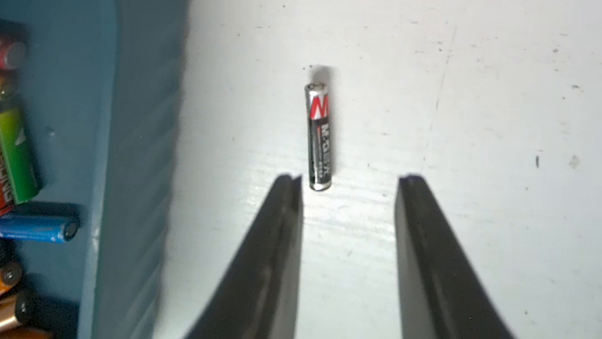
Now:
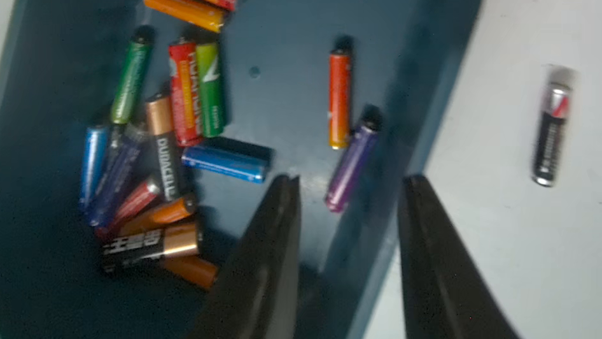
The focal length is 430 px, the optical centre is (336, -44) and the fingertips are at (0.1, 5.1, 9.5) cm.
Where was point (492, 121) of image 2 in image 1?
[269, 134]
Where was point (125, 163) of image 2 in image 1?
out of view
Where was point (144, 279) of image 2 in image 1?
out of view
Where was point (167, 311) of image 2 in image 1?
out of view
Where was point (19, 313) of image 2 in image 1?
out of view
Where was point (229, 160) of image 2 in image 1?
[33, 224]
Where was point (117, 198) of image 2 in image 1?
out of view
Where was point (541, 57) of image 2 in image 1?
[300, 60]
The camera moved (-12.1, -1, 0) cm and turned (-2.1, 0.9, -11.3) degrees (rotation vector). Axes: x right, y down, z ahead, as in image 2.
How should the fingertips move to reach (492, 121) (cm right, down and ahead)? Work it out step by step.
Match in image 1: (269, 134)
Lens distortion: small
Corrected for the turn = (269, 134) rotated by (2.1, -0.9, 11.3) degrees = (231, 99)
Disparity in x = 231 - 492 = -261 px
Pixels from centre = 231 - 336 = -105 px
Depth = (focal length · move right - pixels from centre · move ahead) / disparity = (430 · (-12.1) - (-105) · 0) / (-261) = (-5203 - 0) / (-261) = -5203 / (-261) = 19.9 cm
Right of the camera ≈ 7.2 cm
Down from the camera ≈ 7.1 cm
Offset = (right, down, depth) - fingertips = (7.2, 7.1, 19.9) - (0.1, 5.1, 9.5) = (7.1, 2.0, 10.4) cm
Is that point where the fingertips would close? no
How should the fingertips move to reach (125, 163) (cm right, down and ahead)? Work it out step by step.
Match in image 1: out of view, so can't triangulate
Depth ≈ 21.7 cm
Right of the camera ≈ -10.7 cm
Down from the camera ≈ 9.8 cm
Offset = (right, down, depth) - fingertips = (-10.7, 9.8, 21.7) - (0.1, 5.1, 9.5) = (-10.8, 4.7, 12.2) cm
Is that point where the fingertips would close? no
